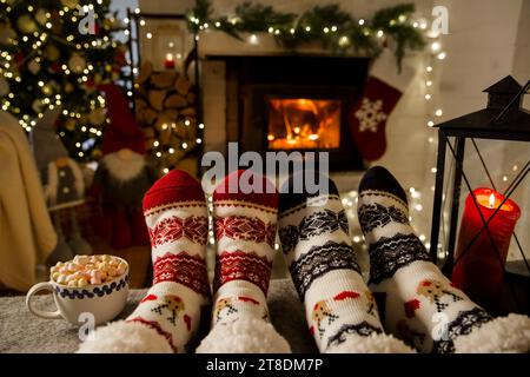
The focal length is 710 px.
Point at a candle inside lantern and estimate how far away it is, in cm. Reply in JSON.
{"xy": [482, 250], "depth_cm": 99.2}
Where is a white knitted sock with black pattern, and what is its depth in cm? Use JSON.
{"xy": [329, 273], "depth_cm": 90.4}
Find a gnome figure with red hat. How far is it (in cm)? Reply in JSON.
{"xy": [121, 176], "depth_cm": 216.1}
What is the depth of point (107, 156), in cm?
216.9
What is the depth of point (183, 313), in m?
0.860
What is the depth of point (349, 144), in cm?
248.6
